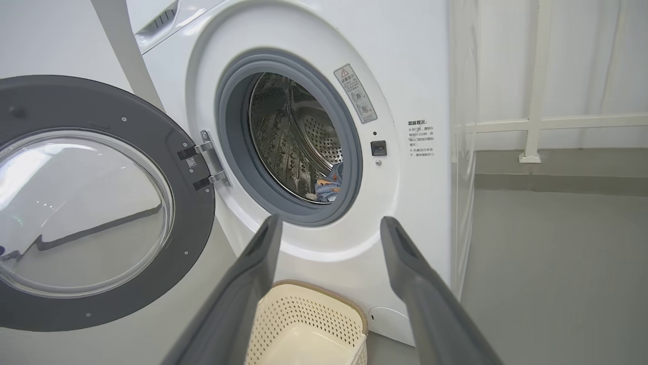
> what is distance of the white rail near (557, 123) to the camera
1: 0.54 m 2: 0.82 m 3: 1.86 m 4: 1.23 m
2
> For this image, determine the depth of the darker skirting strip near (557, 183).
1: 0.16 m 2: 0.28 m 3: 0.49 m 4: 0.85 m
4
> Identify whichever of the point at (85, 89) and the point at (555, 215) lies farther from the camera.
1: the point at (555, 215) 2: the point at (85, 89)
1
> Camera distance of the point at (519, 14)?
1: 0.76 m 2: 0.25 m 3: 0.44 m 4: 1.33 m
1
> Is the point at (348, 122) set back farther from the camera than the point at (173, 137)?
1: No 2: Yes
1
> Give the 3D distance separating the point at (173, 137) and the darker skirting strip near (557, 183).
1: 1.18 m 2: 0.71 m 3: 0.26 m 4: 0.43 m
1
